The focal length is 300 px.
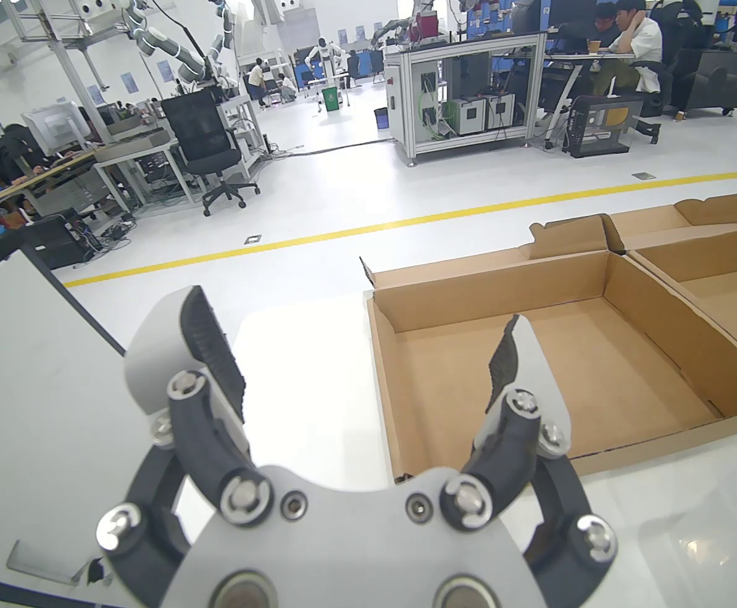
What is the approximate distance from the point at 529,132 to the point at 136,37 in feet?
12.426

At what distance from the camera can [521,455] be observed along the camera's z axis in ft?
0.227

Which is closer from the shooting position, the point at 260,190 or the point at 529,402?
the point at 529,402

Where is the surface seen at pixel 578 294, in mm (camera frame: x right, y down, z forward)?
(280, -13, 396)

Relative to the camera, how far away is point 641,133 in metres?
2.746

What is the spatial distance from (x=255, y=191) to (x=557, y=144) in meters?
3.034

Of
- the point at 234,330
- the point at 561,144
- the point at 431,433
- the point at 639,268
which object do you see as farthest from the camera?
the point at 561,144

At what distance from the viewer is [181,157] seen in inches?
115.38

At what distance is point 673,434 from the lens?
21.6cm

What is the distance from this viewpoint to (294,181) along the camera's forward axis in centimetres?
307.2

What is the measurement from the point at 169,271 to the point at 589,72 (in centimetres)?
381.9

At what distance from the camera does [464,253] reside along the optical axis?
5.706 feet

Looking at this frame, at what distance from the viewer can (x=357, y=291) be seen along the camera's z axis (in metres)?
1.610

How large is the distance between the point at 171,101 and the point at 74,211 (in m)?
1.339

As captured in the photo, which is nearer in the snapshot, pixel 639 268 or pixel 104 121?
pixel 639 268

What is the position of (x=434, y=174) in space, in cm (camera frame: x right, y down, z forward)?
(58.7, -115.7, 263.1)

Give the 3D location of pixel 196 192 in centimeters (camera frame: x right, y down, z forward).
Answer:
(-193.9, -125.5, 318.2)

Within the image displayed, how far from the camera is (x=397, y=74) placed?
100.21 inches

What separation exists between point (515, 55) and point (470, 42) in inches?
22.82

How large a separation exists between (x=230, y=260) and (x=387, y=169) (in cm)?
176.7

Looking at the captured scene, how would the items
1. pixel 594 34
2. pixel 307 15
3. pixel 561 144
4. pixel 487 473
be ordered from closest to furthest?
pixel 487 473, pixel 594 34, pixel 561 144, pixel 307 15

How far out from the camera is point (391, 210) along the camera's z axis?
7.416 feet

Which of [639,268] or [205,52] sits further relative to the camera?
[205,52]
